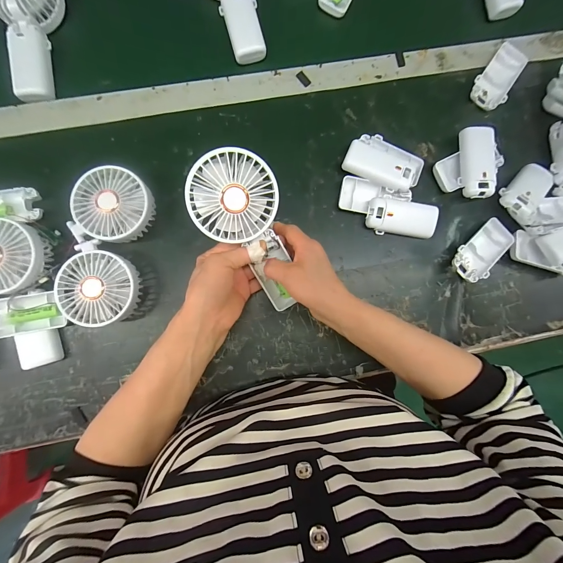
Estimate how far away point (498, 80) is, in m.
0.403
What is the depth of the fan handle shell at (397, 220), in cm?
36.9
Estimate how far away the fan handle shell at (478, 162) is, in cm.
37.8
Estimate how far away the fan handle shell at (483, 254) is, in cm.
37.5
